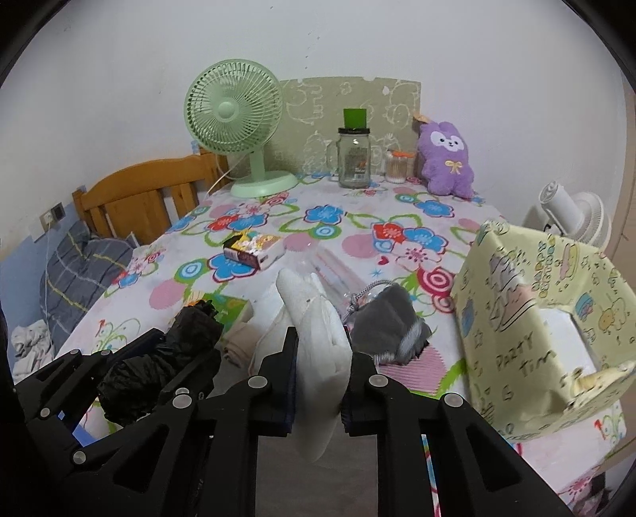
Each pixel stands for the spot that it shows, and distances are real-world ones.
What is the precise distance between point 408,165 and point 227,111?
1.423ft

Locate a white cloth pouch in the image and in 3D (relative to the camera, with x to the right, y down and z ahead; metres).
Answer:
(318, 338), at (0.001, 0.023, 0.085)

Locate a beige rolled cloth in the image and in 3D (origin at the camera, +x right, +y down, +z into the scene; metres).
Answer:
(239, 338), at (-0.060, 0.052, 0.181)

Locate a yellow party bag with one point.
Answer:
(537,318)

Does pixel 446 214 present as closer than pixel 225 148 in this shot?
Yes

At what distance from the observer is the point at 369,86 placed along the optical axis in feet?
1.606

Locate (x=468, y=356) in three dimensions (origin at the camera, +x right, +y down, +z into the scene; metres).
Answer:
(0.123, 0.067, 0.161)

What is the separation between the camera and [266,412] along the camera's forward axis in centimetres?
6.5

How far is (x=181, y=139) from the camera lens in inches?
24.24

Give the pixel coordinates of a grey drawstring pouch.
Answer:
[392,326]

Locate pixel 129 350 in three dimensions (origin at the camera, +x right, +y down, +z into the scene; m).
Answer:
(-0.111, 0.046, 0.110)

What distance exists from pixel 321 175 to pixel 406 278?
0.460 metres

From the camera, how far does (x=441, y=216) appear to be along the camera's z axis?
40.1 cm

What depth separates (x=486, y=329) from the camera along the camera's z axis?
139 mm

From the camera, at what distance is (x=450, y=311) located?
0.222 metres

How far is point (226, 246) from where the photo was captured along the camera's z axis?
1.031 ft

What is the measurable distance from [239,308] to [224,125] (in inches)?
15.12

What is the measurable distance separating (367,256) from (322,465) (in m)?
0.244

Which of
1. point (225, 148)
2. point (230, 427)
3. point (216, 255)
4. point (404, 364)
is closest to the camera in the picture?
point (230, 427)

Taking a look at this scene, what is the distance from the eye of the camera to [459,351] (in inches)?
7.23
